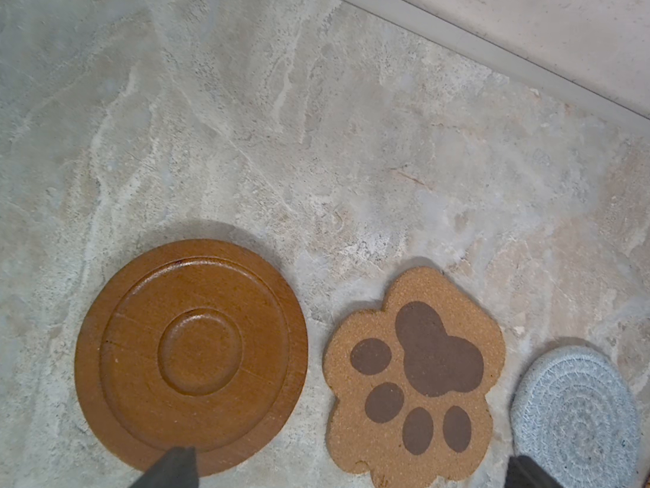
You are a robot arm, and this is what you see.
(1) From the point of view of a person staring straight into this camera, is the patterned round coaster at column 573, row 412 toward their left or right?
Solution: left
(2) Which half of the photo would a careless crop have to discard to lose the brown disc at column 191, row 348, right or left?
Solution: left
